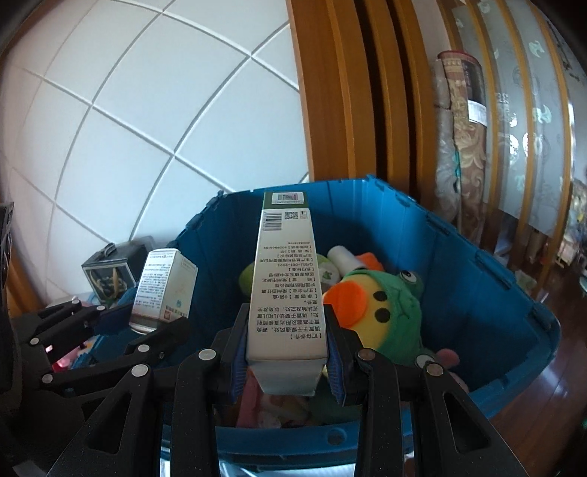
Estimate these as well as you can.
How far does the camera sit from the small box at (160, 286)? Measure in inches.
5.2
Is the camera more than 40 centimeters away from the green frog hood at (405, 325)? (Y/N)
N
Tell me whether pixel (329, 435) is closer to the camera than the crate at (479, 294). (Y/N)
Y
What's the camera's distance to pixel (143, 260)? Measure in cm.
64.4
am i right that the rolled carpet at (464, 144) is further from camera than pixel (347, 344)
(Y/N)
Y
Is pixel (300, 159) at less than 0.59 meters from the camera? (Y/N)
N
